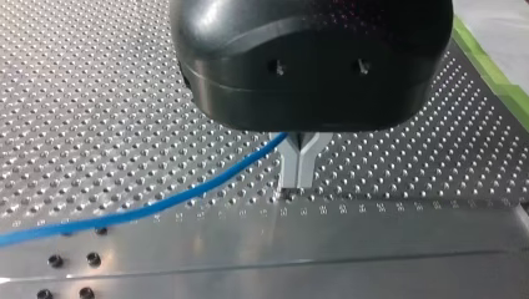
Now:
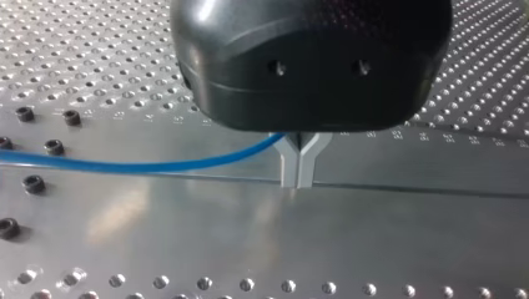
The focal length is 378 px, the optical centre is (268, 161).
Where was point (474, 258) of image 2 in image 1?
out of view
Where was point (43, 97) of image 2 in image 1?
[74, 211]
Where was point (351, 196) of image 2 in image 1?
[311, 272]
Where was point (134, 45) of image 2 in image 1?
[134, 145]
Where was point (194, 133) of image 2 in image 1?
[193, 230]
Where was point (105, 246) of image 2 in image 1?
out of view
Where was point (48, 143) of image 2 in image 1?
[88, 256]
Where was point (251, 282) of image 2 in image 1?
out of view
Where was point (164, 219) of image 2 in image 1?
out of view
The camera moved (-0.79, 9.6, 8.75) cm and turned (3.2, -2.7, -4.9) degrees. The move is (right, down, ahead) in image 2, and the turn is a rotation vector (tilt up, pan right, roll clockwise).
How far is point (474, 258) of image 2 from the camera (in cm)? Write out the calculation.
In image 1: out of view, so can't triangulate
Estimated depth ≈ 20.8 cm
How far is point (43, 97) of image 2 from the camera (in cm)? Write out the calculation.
In image 1: (74, 211)
Lens distortion: small
Without the rotation = (74, 211) rotated by (-3.2, 2.7, 4.9) degrees = (90, 215)
Disparity in y = 215 - 97 = 118 px
Pixels from centre = 215 - 161 = 54 px
Depth = (focal length * move down - pixels from centre * move ahead) / disparity = (378 * 9.6 - 54 * 8.75) / 118 = (3628.8 - 472.5) / 118 = 3156.3 / 118 = 26.7 cm
